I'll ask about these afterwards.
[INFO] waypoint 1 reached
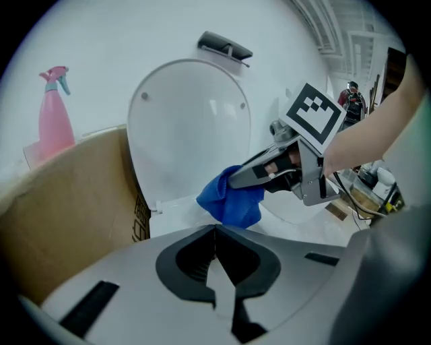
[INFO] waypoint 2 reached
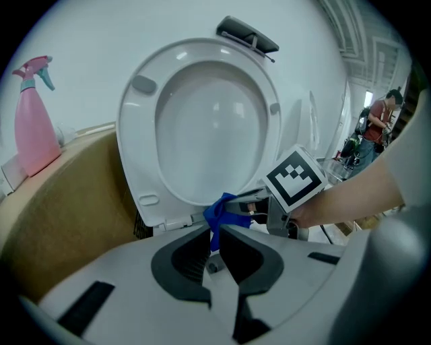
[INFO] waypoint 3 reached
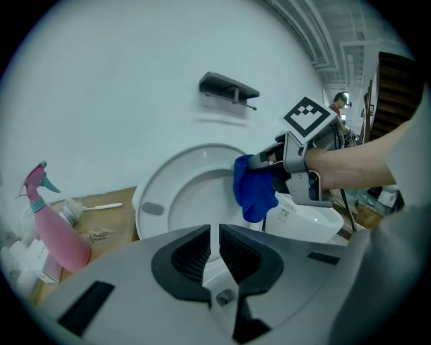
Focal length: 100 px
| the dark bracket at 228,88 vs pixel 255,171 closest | pixel 255,171 |
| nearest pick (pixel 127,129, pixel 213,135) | pixel 127,129 |
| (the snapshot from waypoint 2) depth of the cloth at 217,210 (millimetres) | 214 |
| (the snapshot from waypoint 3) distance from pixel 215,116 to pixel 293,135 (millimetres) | 415 |
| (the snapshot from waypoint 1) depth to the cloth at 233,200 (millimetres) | 170 |
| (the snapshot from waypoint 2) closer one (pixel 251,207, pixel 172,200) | pixel 251,207 |
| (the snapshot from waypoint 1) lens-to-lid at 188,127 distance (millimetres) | 249 |
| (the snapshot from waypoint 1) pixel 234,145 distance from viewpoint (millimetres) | 331 |
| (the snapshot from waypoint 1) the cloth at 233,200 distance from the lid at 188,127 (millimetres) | 211 |
